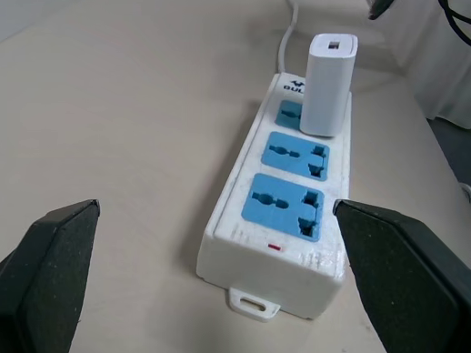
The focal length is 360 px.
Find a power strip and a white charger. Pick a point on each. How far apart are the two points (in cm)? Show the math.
Power strip: at (274, 249), depth ≈ 14.0 cm
White charger: at (332, 51), depth ≈ 17.6 cm
Gap across the image ≈ 10.0 cm
Depth gap = 17.6 - 14.0 = 3.6 cm
Total distance = sqrt(gap across the image^2 + depth gap^2) = sqrt(10.0^2 + 3.6^2) = 10.6 cm
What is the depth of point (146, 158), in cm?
21.5
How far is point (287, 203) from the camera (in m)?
0.158
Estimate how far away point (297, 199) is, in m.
0.160
